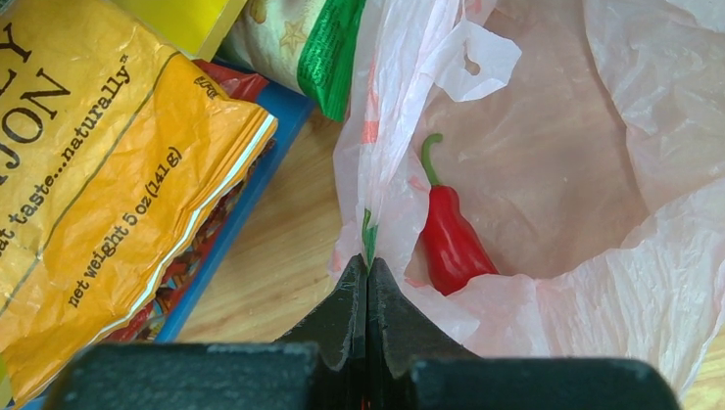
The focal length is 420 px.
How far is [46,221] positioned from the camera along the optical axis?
7.87 inches

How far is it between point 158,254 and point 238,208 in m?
0.174

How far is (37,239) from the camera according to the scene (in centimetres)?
20.0

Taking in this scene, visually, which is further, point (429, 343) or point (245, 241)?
point (245, 241)

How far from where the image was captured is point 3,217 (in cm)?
19.9

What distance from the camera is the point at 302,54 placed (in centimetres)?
26.9

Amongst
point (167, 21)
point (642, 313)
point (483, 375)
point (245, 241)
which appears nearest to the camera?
point (483, 375)

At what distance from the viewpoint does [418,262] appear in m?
0.314

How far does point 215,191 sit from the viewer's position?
7.61 inches

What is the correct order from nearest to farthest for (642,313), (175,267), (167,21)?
(642,313) → (167,21) → (175,267)

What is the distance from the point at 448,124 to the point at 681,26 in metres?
0.163

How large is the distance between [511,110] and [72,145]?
0.286 metres

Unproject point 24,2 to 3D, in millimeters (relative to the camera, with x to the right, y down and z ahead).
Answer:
(-158, -95, 202)

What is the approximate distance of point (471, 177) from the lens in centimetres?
32.7

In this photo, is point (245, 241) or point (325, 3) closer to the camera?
point (325, 3)

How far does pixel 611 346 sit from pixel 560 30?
0.244 meters

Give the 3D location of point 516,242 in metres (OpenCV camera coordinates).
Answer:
(0.115, 0.028, 0.312)

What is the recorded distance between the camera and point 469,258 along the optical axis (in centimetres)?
28.6

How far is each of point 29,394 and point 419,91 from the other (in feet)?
0.691

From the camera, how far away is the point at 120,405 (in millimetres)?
31

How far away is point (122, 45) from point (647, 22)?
1.043 feet

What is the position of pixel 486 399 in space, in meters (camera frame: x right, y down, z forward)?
(0.009, 0.015, 0.031)
